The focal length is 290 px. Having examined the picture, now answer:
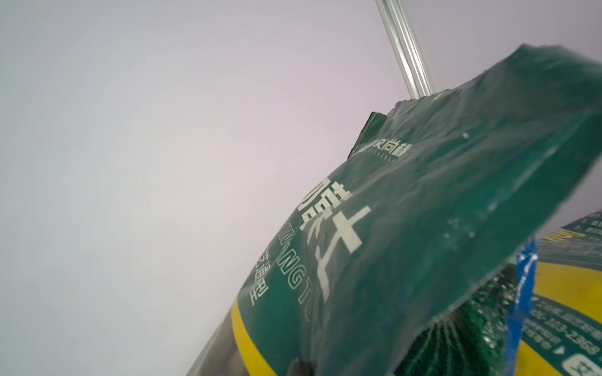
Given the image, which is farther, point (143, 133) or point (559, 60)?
point (143, 133)

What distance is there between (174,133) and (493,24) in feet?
1.587

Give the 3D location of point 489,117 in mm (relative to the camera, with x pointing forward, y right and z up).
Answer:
(70, 47, 16)

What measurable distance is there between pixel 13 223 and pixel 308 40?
404 millimetres

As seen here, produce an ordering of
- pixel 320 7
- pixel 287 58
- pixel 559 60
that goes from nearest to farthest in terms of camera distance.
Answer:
pixel 559 60
pixel 287 58
pixel 320 7

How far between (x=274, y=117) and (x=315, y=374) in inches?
13.88

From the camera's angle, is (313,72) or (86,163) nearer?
(86,163)

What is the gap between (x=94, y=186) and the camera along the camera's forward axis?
0.992ft

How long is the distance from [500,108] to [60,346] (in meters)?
0.374

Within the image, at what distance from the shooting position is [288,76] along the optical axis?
41.6 centimetres

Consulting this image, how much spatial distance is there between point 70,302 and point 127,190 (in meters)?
0.112

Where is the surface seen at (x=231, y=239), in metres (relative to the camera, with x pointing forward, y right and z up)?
(0.347, -0.083, -0.060)

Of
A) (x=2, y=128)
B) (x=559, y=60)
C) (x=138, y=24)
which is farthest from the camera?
(x=138, y=24)

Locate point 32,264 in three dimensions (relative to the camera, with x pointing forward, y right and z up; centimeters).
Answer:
(27.3, -25.0, -6.6)

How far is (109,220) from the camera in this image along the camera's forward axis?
303 mm

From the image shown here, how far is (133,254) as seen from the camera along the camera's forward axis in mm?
305

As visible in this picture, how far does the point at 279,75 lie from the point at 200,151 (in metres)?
0.153

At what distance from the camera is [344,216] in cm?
10.0

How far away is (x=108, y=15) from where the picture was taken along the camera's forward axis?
33.5 cm

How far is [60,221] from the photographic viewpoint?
0.940ft

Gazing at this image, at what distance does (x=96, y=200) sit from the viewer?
0.301 m

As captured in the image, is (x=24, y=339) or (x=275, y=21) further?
(x=275, y=21)

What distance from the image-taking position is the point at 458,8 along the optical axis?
44.9 cm
